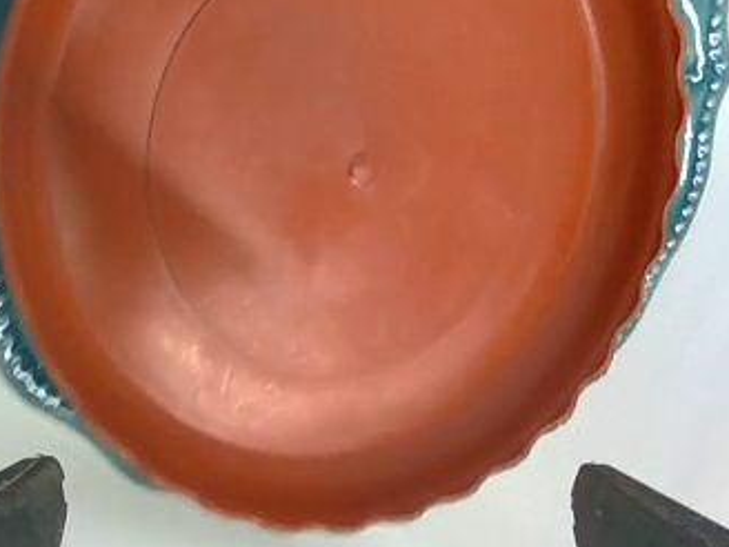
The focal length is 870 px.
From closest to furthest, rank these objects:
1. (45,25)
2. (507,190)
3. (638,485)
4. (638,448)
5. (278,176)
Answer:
1. (638,485)
2. (45,25)
3. (278,176)
4. (507,190)
5. (638,448)

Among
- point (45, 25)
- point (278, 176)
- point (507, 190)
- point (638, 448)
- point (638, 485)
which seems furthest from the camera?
point (638, 448)

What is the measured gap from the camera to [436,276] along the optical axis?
218 millimetres

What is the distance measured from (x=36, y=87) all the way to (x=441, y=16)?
0.293ft

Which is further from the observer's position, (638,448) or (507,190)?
(638,448)

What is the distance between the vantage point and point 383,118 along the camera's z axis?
20.2 centimetres

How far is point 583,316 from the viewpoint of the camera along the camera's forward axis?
0.239 m

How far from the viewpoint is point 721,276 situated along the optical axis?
0.262 metres

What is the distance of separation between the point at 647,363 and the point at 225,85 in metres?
0.158

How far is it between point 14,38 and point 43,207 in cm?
3.2

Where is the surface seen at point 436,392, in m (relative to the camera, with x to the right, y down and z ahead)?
(0.019, 0.031, 0.226)

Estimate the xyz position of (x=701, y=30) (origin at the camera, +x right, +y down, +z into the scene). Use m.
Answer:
(0.086, -0.062, 0.235)

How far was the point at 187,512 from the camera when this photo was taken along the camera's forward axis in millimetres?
226

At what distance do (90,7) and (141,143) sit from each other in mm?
27

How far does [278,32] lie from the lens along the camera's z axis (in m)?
0.187

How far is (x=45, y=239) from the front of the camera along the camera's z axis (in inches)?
6.78

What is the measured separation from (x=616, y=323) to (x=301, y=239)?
98mm

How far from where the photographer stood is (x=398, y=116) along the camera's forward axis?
0.204m

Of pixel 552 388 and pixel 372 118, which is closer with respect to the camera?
pixel 372 118

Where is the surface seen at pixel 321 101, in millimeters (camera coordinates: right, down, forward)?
(-10, -37, 195)

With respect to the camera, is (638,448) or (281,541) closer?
(281,541)

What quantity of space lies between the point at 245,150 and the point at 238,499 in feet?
0.257

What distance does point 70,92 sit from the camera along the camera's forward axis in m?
0.171
